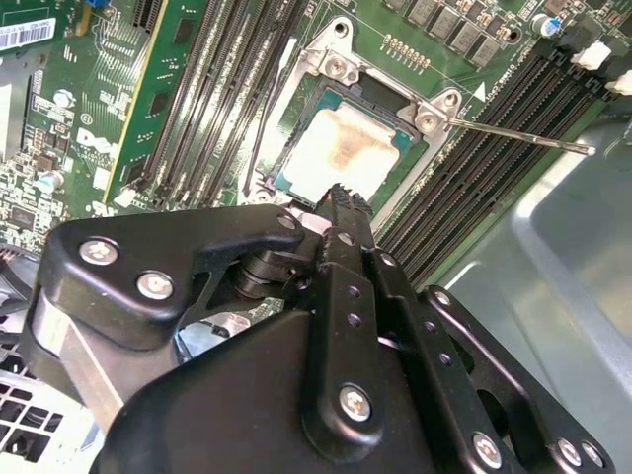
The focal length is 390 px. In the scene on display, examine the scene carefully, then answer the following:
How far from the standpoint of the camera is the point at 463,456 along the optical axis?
63 mm

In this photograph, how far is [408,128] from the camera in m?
0.174

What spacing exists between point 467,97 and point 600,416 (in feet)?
0.423

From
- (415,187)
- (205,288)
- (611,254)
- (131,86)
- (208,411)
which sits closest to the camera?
(208,411)

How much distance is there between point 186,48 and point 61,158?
0.089 meters

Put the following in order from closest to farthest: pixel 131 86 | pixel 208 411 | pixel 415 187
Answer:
pixel 208 411, pixel 131 86, pixel 415 187

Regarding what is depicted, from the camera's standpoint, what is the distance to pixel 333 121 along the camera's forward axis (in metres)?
0.168

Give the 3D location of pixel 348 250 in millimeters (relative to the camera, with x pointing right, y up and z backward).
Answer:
(10, -5, -118)

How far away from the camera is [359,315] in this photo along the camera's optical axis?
8.5cm

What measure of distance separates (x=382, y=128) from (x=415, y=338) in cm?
10.9

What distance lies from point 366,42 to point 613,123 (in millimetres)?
113

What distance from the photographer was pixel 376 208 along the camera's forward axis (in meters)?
0.200

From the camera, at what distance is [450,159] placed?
0.186 meters

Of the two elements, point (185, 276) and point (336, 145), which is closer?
point (185, 276)

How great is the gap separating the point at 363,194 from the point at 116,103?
119mm

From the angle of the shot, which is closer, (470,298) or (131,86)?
(131,86)

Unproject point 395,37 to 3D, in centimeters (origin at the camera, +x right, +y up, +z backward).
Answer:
(3.3, 7.9, -15.6)

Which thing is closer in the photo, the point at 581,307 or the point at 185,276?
the point at 185,276

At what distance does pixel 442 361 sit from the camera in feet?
0.282

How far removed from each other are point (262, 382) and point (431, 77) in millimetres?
146

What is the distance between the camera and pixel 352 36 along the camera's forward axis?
15.5 cm

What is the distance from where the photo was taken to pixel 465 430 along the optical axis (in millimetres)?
67

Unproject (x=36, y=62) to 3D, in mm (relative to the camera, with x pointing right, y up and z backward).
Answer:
(-98, 61, -136)
